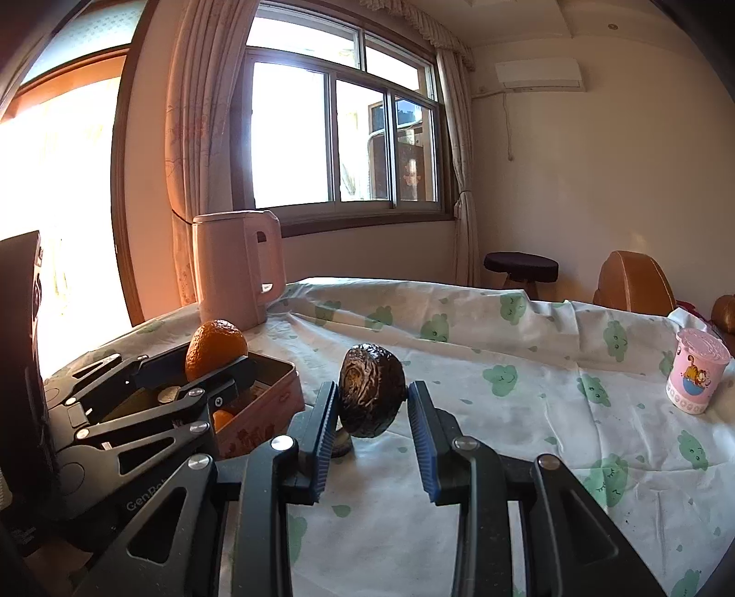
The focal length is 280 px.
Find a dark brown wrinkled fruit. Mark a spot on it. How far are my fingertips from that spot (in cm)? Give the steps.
Where the fingertips would meet: at (373, 394), depth ≈ 12.9 cm
Dark brown wrinkled fruit: at (371, 376), depth ≈ 10.9 cm
Forward = object depth - fingertip depth = 10.9 - 12.9 = -2.0 cm
Right of the fingertips ≈ -0.1 cm
Down from the fingertips ≈ -1.3 cm
Total distance = √(forward² + right² + down²) = √((-2.0)² + (-0.1)² + (-1.3)²) = 2.4 cm
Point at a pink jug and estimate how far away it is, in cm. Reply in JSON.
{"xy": [233, 293], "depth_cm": 45.8}
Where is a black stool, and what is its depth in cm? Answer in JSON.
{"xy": [524, 268], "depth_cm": 174.8}
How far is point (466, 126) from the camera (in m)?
1.874
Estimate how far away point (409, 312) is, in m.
0.445
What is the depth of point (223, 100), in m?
0.762
